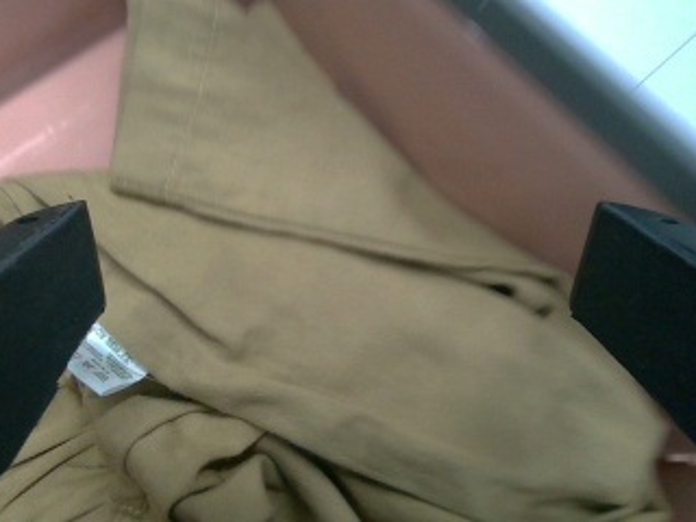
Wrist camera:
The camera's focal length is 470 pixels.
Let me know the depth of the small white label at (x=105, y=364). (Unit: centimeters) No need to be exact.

Maybe 11 cm.

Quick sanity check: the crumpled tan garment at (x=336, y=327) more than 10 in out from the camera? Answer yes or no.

No.

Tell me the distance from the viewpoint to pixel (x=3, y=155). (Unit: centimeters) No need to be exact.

Approximately 16 cm.

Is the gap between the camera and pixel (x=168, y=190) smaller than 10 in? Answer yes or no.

Yes.

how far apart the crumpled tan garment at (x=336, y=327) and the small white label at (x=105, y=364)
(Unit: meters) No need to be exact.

I'd say 0.06 m.

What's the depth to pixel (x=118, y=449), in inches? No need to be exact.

The depth is 4 in.

